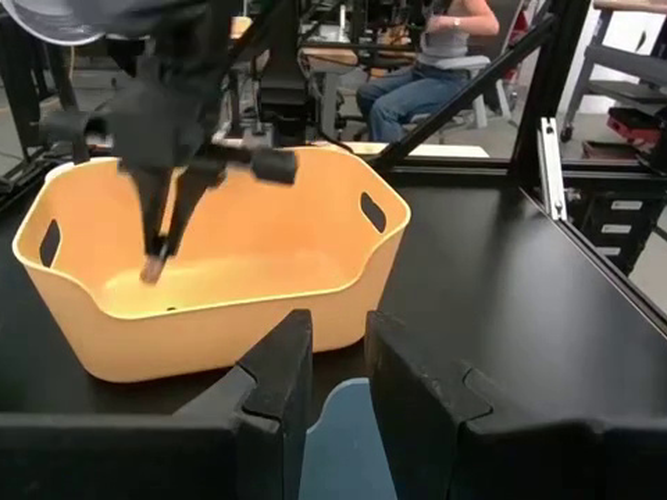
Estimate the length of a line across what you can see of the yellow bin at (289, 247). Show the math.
True size ≈ 24.8 cm
Edges: (30, 275), (393, 254)
Size in pixels = √((393 - 30)² + (275 - 254)²) = 364 px
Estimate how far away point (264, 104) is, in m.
0.636
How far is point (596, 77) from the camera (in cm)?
328.7
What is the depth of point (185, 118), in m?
0.268
